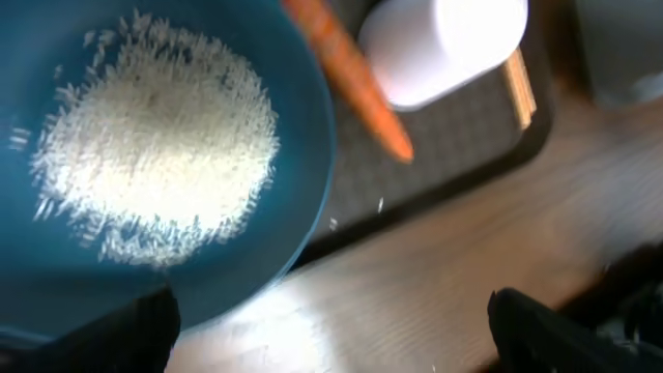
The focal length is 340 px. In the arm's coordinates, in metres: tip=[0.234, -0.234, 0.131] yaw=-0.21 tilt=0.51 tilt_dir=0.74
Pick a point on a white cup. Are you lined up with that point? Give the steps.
White cup: at (433, 41)
Where the gripper would land: (274, 235)
Error right in the picture: about 0.071 m
Error up in the picture: about 0.103 m
Picture right, in the arm's axes = (cos(yaw), sin(yaw)) = (cos(-0.21), sin(-0.21)) = (0.978, -0.208)
Picture up, in the arm's axes = (-sin(yaw), cos(yaw)) = (0.208, 0.978)
Move = error right * picture right + error up * picture up = 0.071 * (0.978, -0.208) + 0.103 * (0.208, 0.978) = (0.091, 0.086) m
Goal = tip + move = (0.234, -0.234) + (0.091, 0.086) = (0.325, -0.148) m
Distance to move = sqrt(0.091^2 + 0.086^2) = 0.125 m
Lined up (within 0.02 m)? 0.125 >= 0.02, so no
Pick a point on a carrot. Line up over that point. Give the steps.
Carrot: at (335, 48)
Where the gripper would land: (274, 235)
Error right in the picture: about 0.035 m
Error up in the picture: about 0.112 m
Picture right, in the arm's axes = (cos(yaw), sin(yaw)) = (cos(-0.21), sin(-0.21)) = (0.978, -0.208)
Picture up, in the arm's axes = (-sin(yaw), cos(yaw)) = (0.208, 0.978)
Move = error right * picture right + error up * picture up = 0.035 * (0.978, -0.208) + 0.112 * (0.208, 0.978) = (0.058, 0.102) m
Goal = tip + move = (0.234, -0.234) + (0.058, 0.102) = (0.292, -0.132) m
Distance to move = sqrt(0.058^2 + 0.102^2) = 0.117 m
Already lined up (within 0.02 m)? 0.117 >= 0.02, so no
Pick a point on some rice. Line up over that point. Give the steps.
Rice: at (157, 148)
Where the gripper would land: (274, 235)
Error right in the picture: about -0.066 m
Error up in the picture: about 0.050 m
Picture right, in the arm's axes = (cos(yaw), sin(yaw)) = (cos(-0.21), sin(-0.21)) = (0.978, -0.208)
Picture up, in the arm's axes = (-sin(yaw), cos(yaw)) = (0.208, 0.978)
Move = error right * picture right + error up * picture up = -0.066 * (0.978, -0.208) + 0.050 * (0.208, 0.978) = (-0.054, 0.063) m
Goal = tip + move = (0.234, -0.234) + (-0.054, 0.063) = (0.180, -0.171) m
Distance to move = sqrt((-0.054)^2 + 0.063^2) = 0.083 m
Already lined up (within 0.02 m)? 0.083 >= 0.02, so no
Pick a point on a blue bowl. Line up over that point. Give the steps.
Blue bowl: at (63, 289)
Where the gripper would land: (274, 235)
Error right in the picture: about -0.115 m
Error up in the picture: about -0.030 m
Picture right, in the arm's axes = (cos(yaw), sin(yaw)) = (cos(-0.21), sin(-0.21)) = (0.978, -0.208)
Picture up, in the arm's axes = (-sin(yaw), cos(yaw)) = (0.208, 0.978)
Move = error right * picture right + error up * picture up = -0.115 * (0.978, -0.208) + (-0.030) * (0.208, 0.978) = (-0.119, -0.005) m
Goal = tip + move = (0.234, -0.234) + (-0.119, -0.005) = (0.115, -0.239) m
Distance to move = sqrt((-0.119)^2 + (-0.005)^2) = 0.119 m
Already lined up (within 0.02 m)? 0.119 >= 0.02, so no
